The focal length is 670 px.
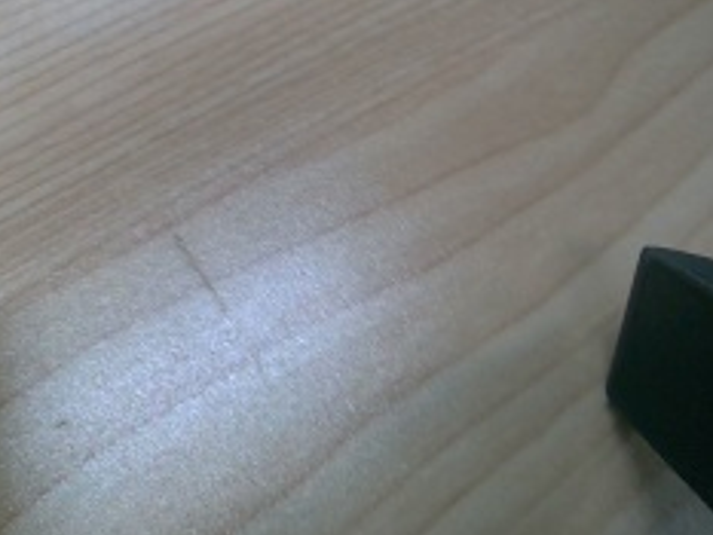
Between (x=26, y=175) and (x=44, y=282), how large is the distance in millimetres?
20

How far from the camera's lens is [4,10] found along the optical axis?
115 millimetres

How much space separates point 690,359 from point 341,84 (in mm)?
70

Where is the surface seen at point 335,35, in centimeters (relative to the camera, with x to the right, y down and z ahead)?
(-0.4, -4.3, 12.4)

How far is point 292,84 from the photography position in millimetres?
118

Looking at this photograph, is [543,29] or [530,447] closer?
[530,447]

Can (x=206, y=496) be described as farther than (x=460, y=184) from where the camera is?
No

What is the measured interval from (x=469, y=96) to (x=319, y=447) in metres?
0.068

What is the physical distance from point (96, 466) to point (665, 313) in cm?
7.5

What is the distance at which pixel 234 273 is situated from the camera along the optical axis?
0.332 feet

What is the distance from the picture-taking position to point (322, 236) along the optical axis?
0.349 feet

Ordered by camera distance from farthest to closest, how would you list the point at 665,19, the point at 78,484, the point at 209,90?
the point at 665,19, the point at 209,90, the point at 78,484

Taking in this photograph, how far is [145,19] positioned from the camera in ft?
0.389

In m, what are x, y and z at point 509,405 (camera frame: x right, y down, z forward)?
(0.022, 0.020, 0.100)

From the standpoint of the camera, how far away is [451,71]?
0.408 feet

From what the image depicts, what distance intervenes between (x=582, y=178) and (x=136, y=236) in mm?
75

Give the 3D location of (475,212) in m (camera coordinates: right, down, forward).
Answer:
(0.019, -0.009, 0.113)

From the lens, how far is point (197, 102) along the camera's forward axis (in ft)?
0.370

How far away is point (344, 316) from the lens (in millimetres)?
101

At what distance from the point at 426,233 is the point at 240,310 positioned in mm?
33

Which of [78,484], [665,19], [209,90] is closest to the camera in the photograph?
[78,484]

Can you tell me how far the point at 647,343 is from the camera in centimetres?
8.7

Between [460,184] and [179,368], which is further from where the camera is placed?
[460,184]
